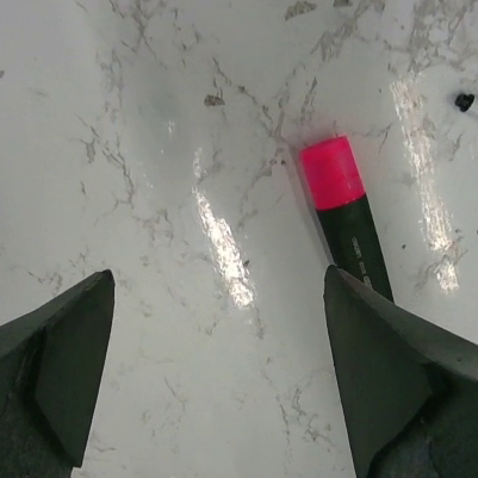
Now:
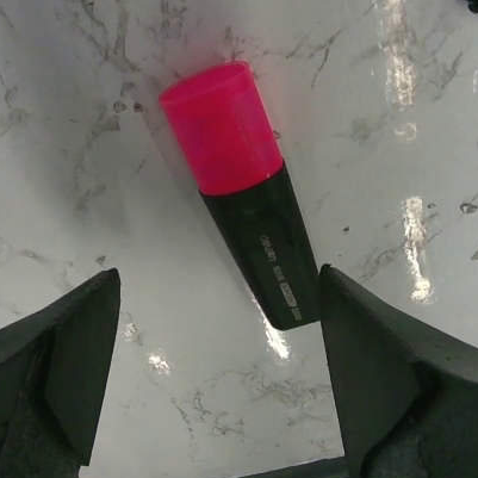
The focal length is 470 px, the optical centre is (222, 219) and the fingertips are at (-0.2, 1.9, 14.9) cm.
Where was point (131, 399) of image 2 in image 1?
[246, 394]
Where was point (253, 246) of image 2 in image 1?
[347, 245]
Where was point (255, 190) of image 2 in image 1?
[348, 206]
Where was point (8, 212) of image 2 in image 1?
[197, 226]
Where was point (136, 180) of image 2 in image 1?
[276, 207]
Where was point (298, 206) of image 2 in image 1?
[374, 224]
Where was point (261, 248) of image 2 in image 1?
[352, 247]
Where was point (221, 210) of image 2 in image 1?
[327, 220]
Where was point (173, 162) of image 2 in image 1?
[298, 196]
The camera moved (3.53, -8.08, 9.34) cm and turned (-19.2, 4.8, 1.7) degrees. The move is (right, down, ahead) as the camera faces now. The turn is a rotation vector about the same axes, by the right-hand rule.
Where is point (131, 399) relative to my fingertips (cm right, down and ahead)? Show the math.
Same point in image 1: (246, 394)
Lens distortion: small
Corrected for the turn = (246, 394) rotated by (19.2, -4.8, -1.7) degrees = (209, 229)
Parallax in y = 229 - 399 = -170 px
Pixels from centre = 229 - 219 = 10 px
Depth = (focal length · move down - pixels from centre · move ahead) / parallax = (470 · (-8.08) - 10 · 9.34) / (-170) = (-3797.6 - 93.4) / (-170) = -3891 / (-170) = 22.9 cm
Right of the camera = (x - centre x) · depth / focal length = (131 - 222) · 22.9 / 470 = -4.4 cm
Down from the camera = (y - centre y) · depth / focal length = (399 - 219) · 22.9 / 470 = 8.8 cm
Offset = (right, down, depth) - fingertips = (-4.4, 8.8, 22.9) - (-0.2, 1.9, 14.9) = (-4.2, 6.9, 8.0) cm
Is that point where the fingertips would close? no
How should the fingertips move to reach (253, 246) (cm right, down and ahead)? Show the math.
Same point in image 1: (347, 245)
Lens distortion: small
Corrected for the turn = (347, 245) rotated by (19.2, -4.8, -1.7) degrees = (308, 82)
Parallax in y = 82 - 246 = -164 px
Pixels from centre = 82 - 219 = -137 px
Depth = (focal length · move down - pixels from centre · move ahead) / parallax = (470 · (-8.08) - (-137) · 9.34) / (-164) = (-3797.6 - (-1279.58)) / (-164) = -2518.02 / (-164) = 15.4 cm
Right of the camera = (x - centre x) · depth / focal length = (253 - 222) · 15.4 / 470 = 1.0 cm
Down from the camera = (y - centre y) · depth / focal length = (246 - 219) · 15.4 / 470 = 0.9 cm
Offset = (right, down, depth) - fingertips = (1.0, 0.9, 15.4) - (-0.2, 1.9, 14.9) = (1.2, -1.0, 0.5) cm
Is that point where the fingertips would close? maybe
